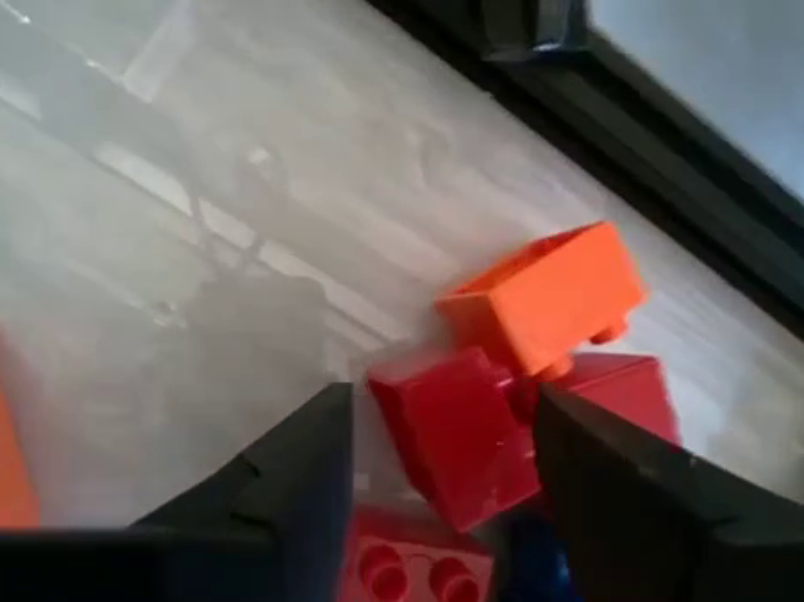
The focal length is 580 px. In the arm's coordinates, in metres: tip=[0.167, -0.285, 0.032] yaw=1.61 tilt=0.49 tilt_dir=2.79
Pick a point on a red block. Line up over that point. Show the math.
Red block: at (463, 431)
Spot straight below the gripper: (435, 415)
Offset right in the image ≈ 0.006 m
Offset up in the image ≈ -0.003 m
Image right, in the arm's axes = (cos(yaw), sin(yaw)) = (cos(1.61), sin(1.61)) = (-0.039, 0.999)
Image up, in the arm's axes = (-sin(yaw), cos(yaw)) = (-0.999, -0.039)
Move = offset right × image right + offset up × image up = 0.006 × (-0.039, 0.999) + (-0.003) × (-0.999, -0.039) = (0.003, 0.006) m
New position = tip + move = (0.167, -0.285) + (0.003, 0.006) = (0.170, -0.279) m
Distance to move = √(0.003² + 0.006²) = 0.007 m
Lined up before moving (within 0.02 m)? 0.007 < 0.02, so yes
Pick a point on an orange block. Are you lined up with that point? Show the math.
Orange block: at (544, 295)
Spot straight below the gripper: (435, 415)
Offset right in the image ≈ 0.022 m
Offset up in the image ≈ 0.023 m
Image right, in the arm's axes = (cos(yaw), sin(yaw)) = (cos(1.61), sin(1.61)) = (-0.039, 0.999)
Image up, in the arm's axes = (-sin(yaw), cos(yaw)) = (-0.999, -0.039)
Move = offset right × image right + offset up × image up = 0.022 × (-0.039, 0.999) + 0.023 × (-0.999, -0.039) = (-0.024, 0.021) m
New position = tip + move = (0.167, -0.285) + (-0.024, 0.021) = (0.143, -0.264) m
Distance to move = √((-0.024)² + 0.021²) = 0.032 m
Lined up (within 0.02 m)? 0.032 ≥ 0.02, so no
